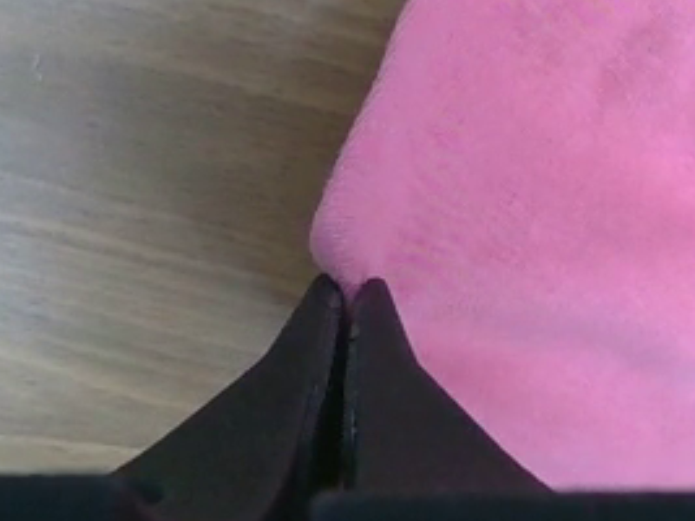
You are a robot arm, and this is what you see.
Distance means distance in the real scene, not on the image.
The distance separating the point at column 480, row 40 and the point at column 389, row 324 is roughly 89 millimeters.
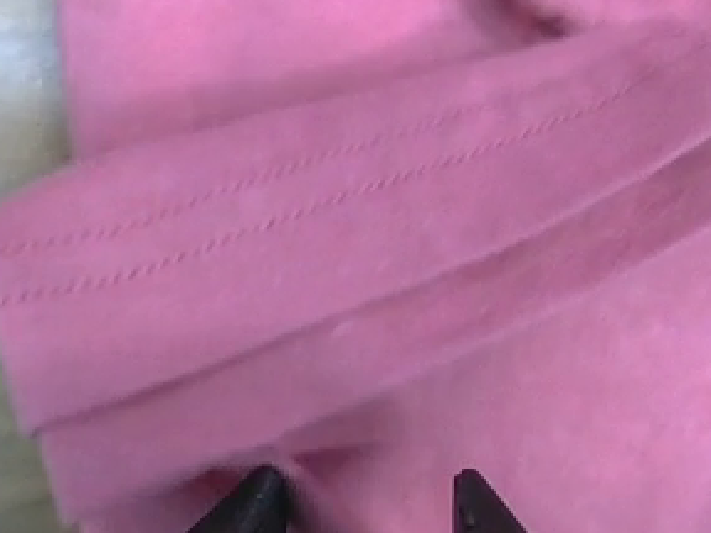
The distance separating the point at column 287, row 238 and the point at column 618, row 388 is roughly 71 millimeters.
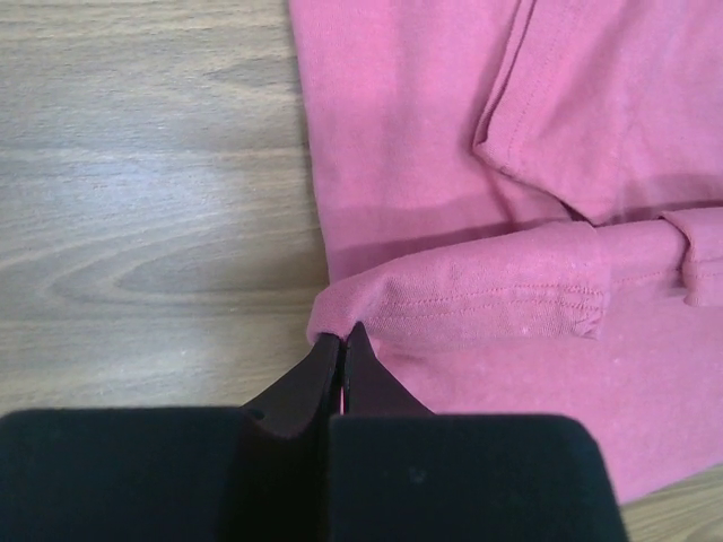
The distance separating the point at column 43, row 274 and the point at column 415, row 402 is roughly 161 millimeters.
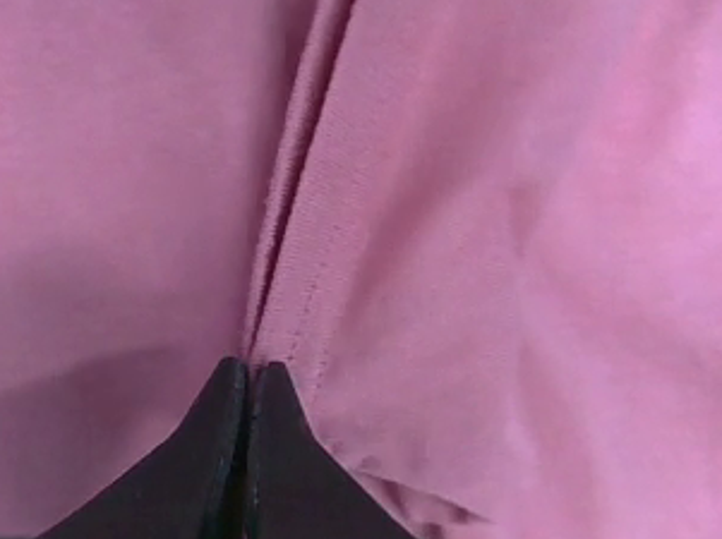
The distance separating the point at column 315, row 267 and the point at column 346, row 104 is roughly 29 millimeters.
